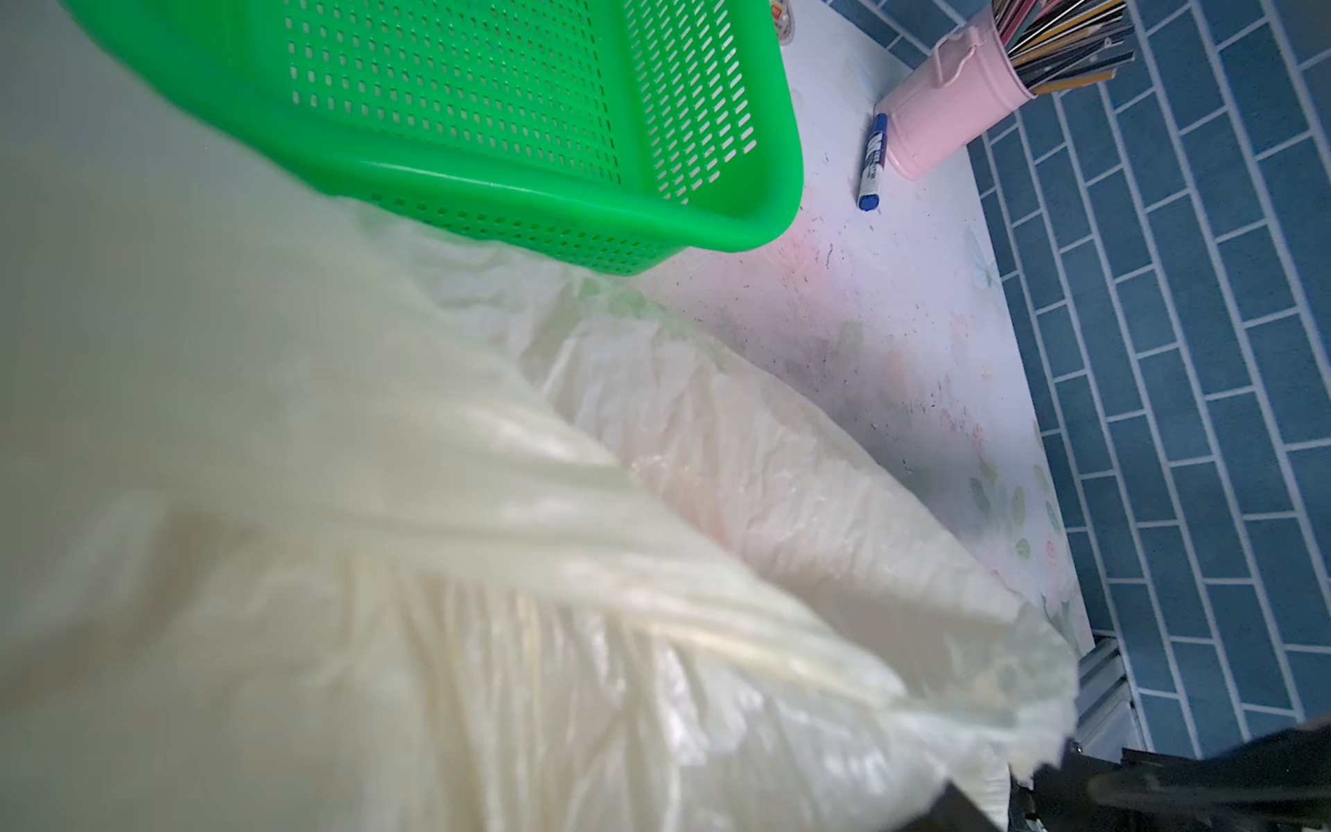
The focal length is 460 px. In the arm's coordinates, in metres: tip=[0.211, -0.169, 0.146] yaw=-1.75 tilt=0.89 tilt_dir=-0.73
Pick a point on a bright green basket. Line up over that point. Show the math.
Bright green basket: pixel (584, 131)
Where the gripper would land: (471, 649)
Gap right in the picture ≈ 0.041 m
Gap up in the picture ≈ 0.285 m
Picture right, in the arm's axes = (cos(yaw), sin(yaw)) = (cos(-1.75), sin(-1.75)) = (-0.178, -0.984)
Picture up, in the arm's axes = (-sin(yaw), cos(yaw)) = (0.984, -0.178)
Move = gap right · picture right + gap up · picture up = 0.041 · (-0.178, -0.984) + 0.285 · (0.984, -0.178) = (0.273, -0.091) m
New position = tip + move = (0.211, -0.169) + (0.273, -0.091) = (0.484, -0.260) m
Length of the move = √(0.273² + (-0.091)²) = 0.288 m
Lined up before the move (within 0.02 m)? 0.288 ≥ 0.02, so no
